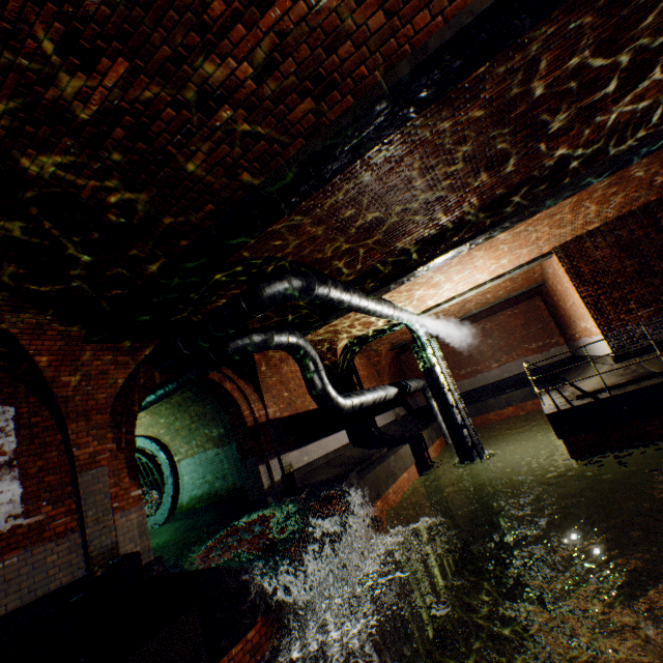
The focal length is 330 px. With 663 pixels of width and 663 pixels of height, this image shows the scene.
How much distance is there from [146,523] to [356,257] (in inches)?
268

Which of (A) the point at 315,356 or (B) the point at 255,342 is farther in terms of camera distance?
(A) the point at 315,356

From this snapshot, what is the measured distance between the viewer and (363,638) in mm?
4512

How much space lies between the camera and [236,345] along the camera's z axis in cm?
745

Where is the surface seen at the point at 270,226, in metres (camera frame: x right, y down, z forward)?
(-0.82, -1.42, 4.48)

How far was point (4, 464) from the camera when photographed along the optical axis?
16.9 ft

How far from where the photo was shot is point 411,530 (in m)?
10.0

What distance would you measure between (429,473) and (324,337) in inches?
267

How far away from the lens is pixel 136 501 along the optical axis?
6.43m

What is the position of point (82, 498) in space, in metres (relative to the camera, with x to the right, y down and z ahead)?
(-4.19, 2.81, 5.57)

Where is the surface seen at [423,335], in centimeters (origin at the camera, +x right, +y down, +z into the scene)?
(352, 14, 1271)

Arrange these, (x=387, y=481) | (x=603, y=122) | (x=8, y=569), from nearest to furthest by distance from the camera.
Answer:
(x=8, y=569) → (x=603, y=122) → (x=387, y=481)

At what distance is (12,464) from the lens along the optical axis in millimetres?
5211

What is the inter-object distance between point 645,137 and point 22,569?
1239 centimetres

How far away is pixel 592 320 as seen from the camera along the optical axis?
10234 mm

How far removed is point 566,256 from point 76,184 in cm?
1243

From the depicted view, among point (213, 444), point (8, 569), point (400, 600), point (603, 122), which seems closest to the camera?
point (8, 569)

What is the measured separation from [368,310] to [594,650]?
30.3 ft

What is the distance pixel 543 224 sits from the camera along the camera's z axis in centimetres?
938

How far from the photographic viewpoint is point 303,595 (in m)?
6.12

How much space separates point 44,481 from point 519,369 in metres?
21.4

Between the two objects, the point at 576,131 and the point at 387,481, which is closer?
the point at 576,131

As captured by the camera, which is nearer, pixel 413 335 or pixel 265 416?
pixel 265 416
